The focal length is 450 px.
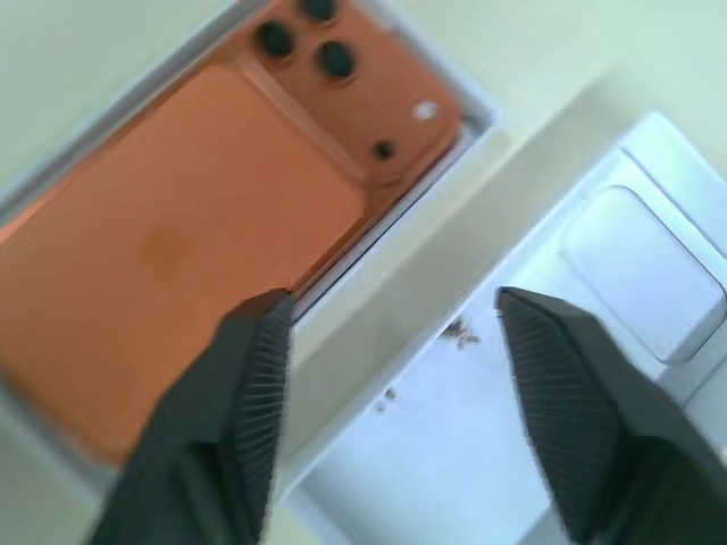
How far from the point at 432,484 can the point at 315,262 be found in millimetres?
95

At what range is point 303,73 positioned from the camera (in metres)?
0.157

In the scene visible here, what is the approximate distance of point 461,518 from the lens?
0.553 feet

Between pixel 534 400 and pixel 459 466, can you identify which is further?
pixel 459 466

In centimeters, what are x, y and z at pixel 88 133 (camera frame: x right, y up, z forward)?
(-10.3, 5.3, 16.8)

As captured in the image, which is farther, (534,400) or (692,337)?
(692,337)

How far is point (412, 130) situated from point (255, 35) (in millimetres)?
65

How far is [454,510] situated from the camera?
0.552 feet

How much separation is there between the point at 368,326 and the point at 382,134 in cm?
7.1

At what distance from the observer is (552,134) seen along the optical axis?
0.190 metres

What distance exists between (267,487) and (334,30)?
15.1 centimetres

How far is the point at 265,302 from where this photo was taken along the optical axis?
0.089 meters

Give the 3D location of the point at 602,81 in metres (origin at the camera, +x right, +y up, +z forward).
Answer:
(0.108, 0.085, 0.196)

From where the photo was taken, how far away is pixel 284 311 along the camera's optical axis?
9.3 centimetres

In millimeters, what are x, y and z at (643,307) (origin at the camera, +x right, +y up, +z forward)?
(117, -14, 181)

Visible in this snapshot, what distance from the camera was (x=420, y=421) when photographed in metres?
0.169

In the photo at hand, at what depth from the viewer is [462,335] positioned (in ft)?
0.576

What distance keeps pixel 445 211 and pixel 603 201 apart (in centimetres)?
6.8

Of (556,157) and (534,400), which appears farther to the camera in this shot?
(556,157)

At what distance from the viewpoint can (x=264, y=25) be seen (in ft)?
0.515

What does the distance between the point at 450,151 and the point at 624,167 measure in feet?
0.261
